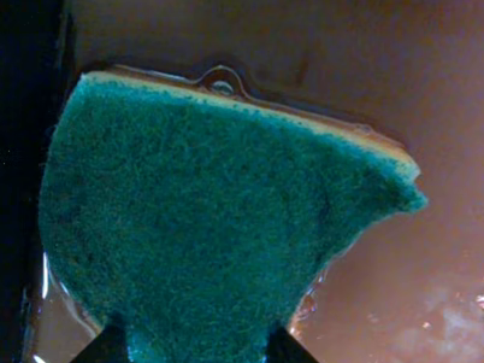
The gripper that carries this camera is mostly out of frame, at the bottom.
Operator: Looking at the wrist feed, should the fingers be moved up or down to point at the green sponge?
Robot: Up
Operator: How far left or right should I steer the arm to line up with the green sponge?
Robot: Right by 4 millimetres
